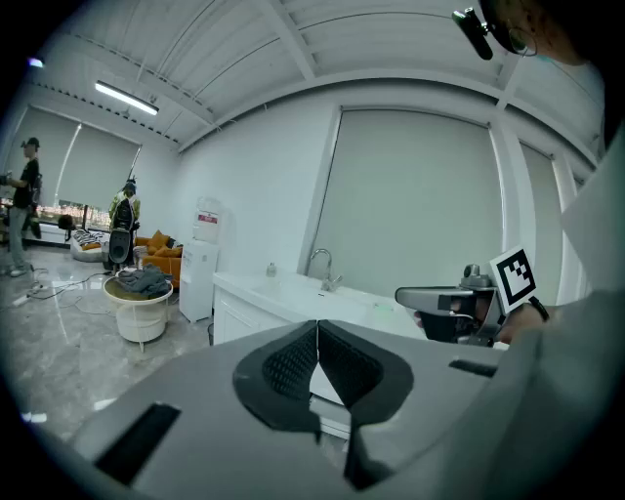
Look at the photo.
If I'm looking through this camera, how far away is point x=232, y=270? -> 4.5 feet.
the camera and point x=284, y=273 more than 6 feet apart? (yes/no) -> No.
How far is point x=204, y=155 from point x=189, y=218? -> 3.9 feet.
